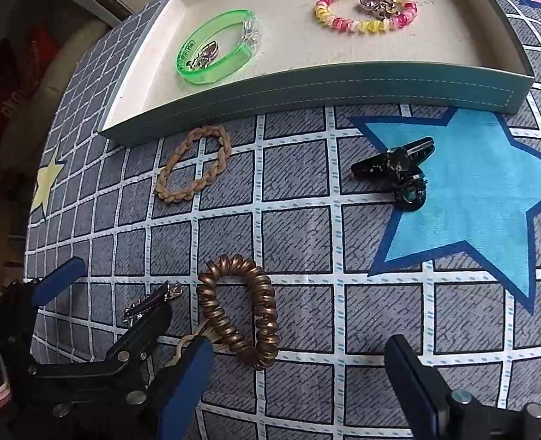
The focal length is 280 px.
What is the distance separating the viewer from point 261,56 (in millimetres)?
182

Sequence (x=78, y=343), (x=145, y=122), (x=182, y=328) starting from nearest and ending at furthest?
(x=182, y=328) < (x=145, y=122) < (x=78, y=343)

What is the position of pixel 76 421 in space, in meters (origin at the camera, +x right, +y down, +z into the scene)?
(-0.062, 0.057, 0.055)

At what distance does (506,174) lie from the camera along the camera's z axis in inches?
4.20

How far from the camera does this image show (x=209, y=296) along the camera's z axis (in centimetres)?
13.6

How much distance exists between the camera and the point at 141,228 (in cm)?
19.3

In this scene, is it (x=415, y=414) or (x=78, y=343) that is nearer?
(x=415, y=414)

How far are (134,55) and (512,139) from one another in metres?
0.30

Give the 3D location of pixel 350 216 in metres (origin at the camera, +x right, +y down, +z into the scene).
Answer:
(0.039, -0.002, 0.135)

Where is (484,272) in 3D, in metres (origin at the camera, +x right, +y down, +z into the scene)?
(0.098, 0.021, 0.102)

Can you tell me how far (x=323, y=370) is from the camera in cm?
12.2

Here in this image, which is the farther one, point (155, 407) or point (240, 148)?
point (240, 148)

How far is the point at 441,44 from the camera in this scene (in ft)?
0.43

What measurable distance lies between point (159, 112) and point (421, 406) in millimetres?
203

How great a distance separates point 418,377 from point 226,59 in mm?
208

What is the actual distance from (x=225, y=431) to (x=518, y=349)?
0.552 feet

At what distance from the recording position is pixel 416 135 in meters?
0.13

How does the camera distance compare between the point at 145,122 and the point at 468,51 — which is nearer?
the point at 468,51

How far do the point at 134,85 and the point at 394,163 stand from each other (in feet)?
0.76

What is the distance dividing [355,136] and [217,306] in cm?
11.4

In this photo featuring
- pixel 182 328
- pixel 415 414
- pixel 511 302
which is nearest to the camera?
pixel 415 414

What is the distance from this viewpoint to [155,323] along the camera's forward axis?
149mm

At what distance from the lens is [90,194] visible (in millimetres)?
239
